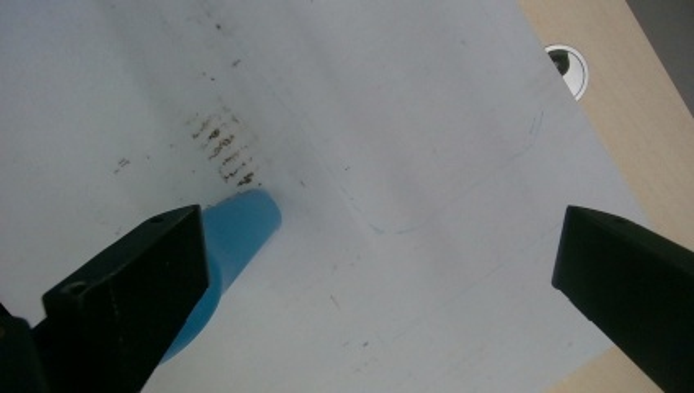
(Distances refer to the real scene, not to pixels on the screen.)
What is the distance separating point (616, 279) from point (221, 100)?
0.936 ft

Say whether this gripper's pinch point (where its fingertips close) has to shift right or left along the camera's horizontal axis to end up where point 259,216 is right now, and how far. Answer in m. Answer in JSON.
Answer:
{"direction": "left", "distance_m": 0.071}

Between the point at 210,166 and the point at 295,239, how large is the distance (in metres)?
0.094

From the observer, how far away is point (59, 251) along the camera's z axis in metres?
0.303

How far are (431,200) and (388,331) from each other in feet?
0.400

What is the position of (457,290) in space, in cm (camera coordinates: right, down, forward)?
(9.7, 8.3, 31.2)

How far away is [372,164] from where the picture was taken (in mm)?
299

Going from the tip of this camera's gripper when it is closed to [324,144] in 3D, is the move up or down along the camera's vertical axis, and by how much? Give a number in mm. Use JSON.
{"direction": "up", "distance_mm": 49}

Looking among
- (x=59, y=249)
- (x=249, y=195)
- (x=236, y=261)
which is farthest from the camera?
(x=59, y=249)

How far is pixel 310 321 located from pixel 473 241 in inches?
6.26

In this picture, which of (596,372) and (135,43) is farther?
(596,372)

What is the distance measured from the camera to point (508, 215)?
305mm

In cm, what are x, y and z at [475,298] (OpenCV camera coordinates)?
(11.4, 9.1, 31.3)

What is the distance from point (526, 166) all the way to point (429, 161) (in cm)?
8.3

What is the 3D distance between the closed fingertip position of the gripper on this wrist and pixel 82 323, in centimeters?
7.7

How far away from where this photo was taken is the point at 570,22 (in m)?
0.300

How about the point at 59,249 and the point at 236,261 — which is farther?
the point at 59,249

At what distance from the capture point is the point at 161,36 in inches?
11.24

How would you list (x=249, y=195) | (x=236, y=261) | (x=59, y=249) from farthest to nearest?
1. (x=59, y=249)
2. (x=249, y=195)
3. (x=236, y=261)

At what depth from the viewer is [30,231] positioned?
301mm

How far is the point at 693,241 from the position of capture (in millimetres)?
323

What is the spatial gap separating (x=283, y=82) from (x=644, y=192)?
33.1 centimetres

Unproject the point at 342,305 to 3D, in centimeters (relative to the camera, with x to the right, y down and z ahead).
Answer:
(-0.3, 9.6, 31.2)

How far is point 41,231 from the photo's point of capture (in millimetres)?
301

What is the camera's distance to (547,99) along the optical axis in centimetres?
29.4

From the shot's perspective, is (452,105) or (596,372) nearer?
(452,105)

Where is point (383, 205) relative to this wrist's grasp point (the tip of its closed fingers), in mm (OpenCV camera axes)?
(23, 1, 191)
